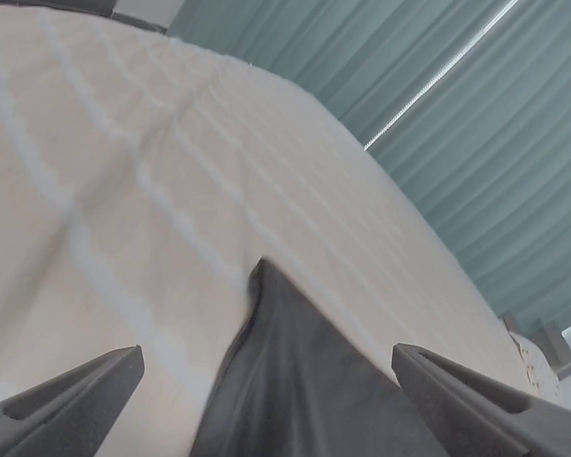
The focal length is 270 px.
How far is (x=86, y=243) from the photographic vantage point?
0.414 ft

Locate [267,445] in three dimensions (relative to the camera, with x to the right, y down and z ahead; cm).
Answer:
(-0.8, 12.2, 12.8)

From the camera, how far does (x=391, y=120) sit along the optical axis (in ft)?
4.298

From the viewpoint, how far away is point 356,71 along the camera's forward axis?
1.293 meters

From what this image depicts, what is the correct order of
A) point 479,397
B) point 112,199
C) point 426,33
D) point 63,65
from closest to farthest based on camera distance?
point 479,397, point 112,199, point 63,65, point 426,33

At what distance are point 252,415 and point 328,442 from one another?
0.062 metres

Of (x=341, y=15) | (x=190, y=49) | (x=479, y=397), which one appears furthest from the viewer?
(x=341, y=15)

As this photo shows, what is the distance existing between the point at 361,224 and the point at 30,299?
17.27 inches

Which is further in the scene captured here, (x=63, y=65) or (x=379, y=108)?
(x=379, y=108)

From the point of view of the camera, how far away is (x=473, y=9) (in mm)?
943

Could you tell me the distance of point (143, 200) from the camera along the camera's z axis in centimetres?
17.3

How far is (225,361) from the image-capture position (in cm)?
14.6

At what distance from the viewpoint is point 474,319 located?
2.231 feet

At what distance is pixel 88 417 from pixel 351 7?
1715mm

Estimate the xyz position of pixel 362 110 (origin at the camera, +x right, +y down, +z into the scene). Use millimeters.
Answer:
(417, -623, 1351)

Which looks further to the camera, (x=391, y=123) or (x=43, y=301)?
(x=391, y=123)

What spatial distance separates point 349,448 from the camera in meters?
0.159

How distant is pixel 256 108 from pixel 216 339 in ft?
1.399

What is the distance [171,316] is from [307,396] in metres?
0.105

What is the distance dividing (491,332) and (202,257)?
104.0cm

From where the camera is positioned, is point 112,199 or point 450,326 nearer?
point 112,199

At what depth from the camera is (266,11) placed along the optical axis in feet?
4.456

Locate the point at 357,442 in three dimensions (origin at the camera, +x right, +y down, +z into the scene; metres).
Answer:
(0.054, 0.153, 0.164)
